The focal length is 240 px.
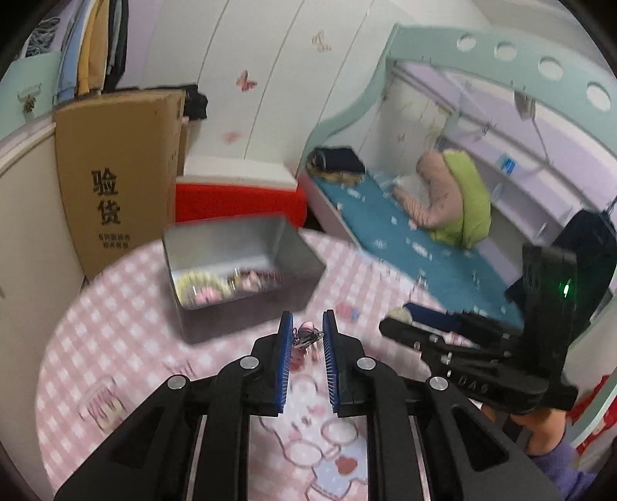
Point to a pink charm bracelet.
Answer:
(305,336)

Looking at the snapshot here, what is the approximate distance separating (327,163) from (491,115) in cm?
151.3

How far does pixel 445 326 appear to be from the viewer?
19.1cm

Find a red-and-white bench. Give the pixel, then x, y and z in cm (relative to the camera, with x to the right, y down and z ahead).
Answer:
(235, 193), at (-38.6, -34.0, 116.9)

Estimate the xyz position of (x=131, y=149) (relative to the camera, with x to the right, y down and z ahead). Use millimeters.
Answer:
(-546, -333, 520)

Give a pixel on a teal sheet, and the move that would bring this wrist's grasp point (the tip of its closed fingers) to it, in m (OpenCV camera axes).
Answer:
(405, 231), offset (0.531, -0.184, 1.121)

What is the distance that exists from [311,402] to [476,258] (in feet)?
5.62

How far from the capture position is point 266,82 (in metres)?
1.10

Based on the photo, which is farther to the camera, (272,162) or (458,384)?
(272,162)

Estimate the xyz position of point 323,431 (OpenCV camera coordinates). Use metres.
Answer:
(0.012, 0.154, 0.173)

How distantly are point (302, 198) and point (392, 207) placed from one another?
1.955ft

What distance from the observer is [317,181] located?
1386mm

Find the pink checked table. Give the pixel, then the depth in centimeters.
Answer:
(116, 320), 17.6 centimeters

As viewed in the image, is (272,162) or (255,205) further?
(272,162)

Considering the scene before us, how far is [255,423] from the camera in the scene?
0.16m

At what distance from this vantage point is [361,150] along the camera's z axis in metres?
1.64

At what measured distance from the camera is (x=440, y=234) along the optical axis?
1342mm

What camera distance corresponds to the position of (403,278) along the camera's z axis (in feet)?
1.26

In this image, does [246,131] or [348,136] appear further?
[348,136]

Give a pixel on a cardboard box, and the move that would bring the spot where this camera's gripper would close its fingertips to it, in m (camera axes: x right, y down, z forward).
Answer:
(116,174), offset (-0.628, -0.309, 0.416)

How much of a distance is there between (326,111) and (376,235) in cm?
91.1

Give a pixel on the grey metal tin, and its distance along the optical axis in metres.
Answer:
(247, 266), 0.294 metres

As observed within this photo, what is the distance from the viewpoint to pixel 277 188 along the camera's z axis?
4.217 ft
